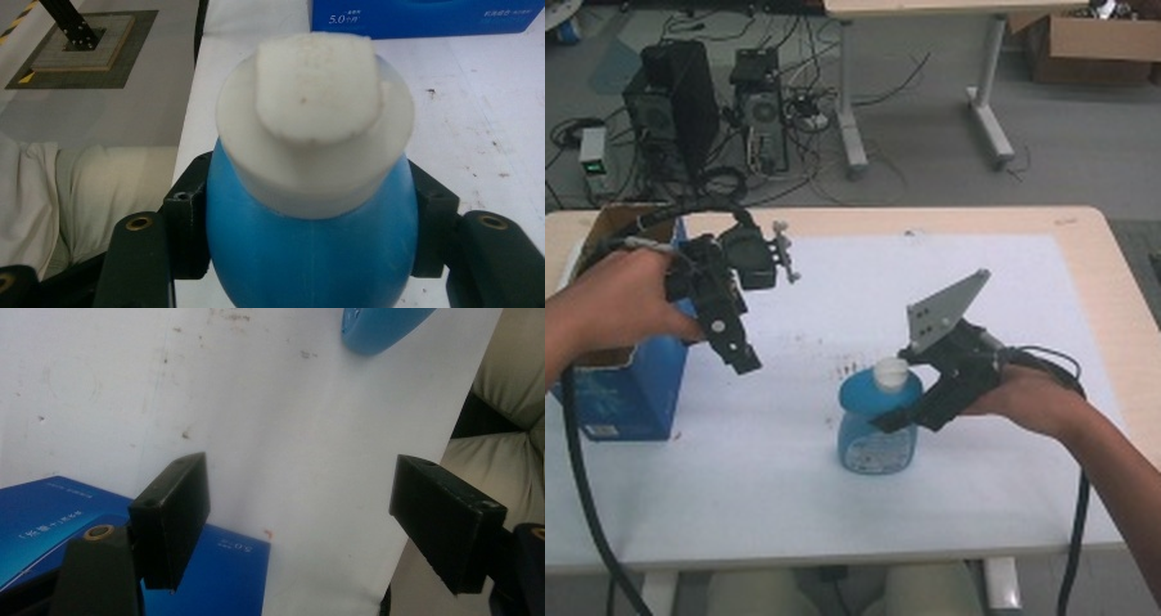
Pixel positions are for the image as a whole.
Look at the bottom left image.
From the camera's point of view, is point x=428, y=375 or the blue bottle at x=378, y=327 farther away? Point x=428, y=375.
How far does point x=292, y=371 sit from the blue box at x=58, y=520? Approximately 238 mm.
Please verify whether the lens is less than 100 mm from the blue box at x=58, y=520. No.
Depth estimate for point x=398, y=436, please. Approximately 277 mm.
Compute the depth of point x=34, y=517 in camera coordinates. Approximately 215 mm.
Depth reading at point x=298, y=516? Approximately 296 mm.
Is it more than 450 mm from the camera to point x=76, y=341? No.
